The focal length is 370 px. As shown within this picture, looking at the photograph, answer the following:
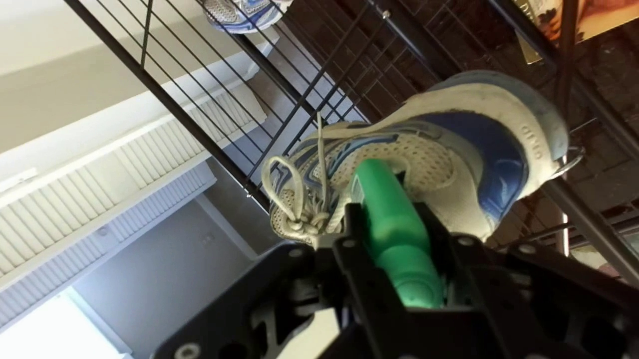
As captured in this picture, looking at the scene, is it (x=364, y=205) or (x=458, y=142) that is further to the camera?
(x=458, y=142)

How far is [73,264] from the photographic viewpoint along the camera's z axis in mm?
2537

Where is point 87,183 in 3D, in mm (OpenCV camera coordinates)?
(-1053, 5, 1645)

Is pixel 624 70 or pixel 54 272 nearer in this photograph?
pixel 624 70

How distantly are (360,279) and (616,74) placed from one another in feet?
1.750

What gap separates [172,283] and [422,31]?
313.7 cm

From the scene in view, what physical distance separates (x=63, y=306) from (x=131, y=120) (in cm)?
184.0

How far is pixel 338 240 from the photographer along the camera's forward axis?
128 mm

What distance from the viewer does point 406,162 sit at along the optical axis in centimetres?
19.8

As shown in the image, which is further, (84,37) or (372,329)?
(84,37)

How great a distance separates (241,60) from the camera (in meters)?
2.002

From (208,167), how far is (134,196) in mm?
1334

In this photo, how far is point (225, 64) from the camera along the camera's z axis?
187.7 cm

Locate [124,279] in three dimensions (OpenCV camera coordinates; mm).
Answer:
(-1506, 745, 2783)

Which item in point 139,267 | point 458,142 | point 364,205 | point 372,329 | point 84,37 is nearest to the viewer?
point 372,329

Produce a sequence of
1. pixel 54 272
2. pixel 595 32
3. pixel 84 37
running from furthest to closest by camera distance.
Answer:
pixel 54 272 → pixel 84 37 → pixel 595 32

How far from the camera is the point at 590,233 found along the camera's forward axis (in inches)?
10.28

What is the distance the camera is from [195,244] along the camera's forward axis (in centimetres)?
310.8

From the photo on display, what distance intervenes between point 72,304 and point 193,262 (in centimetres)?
87.2

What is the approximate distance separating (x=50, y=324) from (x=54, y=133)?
2.029m

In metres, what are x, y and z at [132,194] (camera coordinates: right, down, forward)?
(-0.920, 0.059, 1.773)

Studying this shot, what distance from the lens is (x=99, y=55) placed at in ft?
4.849

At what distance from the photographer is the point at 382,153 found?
207 millimetres
